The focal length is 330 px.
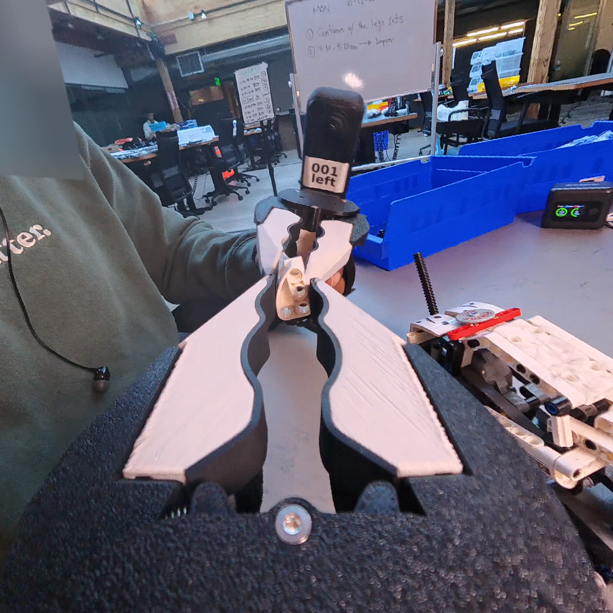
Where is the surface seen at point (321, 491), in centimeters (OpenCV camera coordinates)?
(0.9, 12.4, 21.7)

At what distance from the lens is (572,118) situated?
421.1cm

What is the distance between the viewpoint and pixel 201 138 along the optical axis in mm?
4082

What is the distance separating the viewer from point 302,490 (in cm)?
22.0

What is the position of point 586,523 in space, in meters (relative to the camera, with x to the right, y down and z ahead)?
(0.139, 0.108, 0.166)

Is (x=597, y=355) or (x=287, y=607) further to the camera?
(x=597, y=355)

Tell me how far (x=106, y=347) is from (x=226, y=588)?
0.970 ft

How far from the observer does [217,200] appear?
492.9 centimetres

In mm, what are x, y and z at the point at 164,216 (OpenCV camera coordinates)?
(-199, -125, 452)

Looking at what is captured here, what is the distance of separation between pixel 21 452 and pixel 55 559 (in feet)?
0.705

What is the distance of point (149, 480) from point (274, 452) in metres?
0.204

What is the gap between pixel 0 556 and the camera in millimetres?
177

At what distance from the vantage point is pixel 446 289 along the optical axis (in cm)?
42.0

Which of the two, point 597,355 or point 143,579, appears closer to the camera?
point 143,579

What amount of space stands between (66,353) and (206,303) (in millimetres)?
204

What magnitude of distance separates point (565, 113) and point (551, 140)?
4.653 metres

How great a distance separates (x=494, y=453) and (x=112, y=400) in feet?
0.963

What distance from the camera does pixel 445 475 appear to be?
0.207 ft

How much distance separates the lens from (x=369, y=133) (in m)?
2.878

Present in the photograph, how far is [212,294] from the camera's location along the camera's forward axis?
451mm
